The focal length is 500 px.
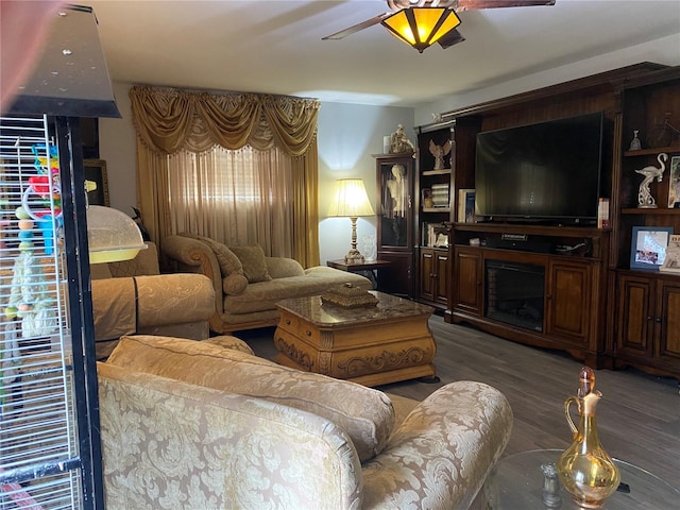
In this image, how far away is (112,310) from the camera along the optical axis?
8.27ft

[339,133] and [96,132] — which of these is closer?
[96,132]

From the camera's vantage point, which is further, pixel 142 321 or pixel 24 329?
pixel 142 321

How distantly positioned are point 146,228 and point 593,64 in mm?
4179

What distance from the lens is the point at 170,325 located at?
9.11 feet

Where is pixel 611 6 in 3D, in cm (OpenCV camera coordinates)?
(161, -147, 298)

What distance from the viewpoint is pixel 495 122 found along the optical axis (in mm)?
5043

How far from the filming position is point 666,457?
7.75ft

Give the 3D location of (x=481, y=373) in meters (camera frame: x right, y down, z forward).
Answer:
(1.00, 0.83, 3.54)

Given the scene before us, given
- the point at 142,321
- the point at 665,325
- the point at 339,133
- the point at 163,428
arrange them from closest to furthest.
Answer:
the point at 163,428 < the point at 142,321 < the point at 665,325 < the point at 339,133

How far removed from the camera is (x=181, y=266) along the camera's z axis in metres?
4.45

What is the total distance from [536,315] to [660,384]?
1022 millimetres

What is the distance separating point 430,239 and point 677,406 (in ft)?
9.65

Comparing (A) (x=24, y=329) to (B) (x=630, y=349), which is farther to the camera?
(B) (x=630, y=349)

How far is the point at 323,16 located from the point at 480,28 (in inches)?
41.5

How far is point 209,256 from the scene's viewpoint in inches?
163

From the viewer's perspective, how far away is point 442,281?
17.3ft

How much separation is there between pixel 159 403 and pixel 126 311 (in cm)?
169

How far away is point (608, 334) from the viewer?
11.8 feet

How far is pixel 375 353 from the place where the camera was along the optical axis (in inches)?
124

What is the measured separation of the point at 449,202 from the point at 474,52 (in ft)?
5.29

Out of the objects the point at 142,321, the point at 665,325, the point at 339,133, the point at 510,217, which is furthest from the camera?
the point at 339,133

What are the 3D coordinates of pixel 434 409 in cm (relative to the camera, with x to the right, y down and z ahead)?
(25, 40, 132)
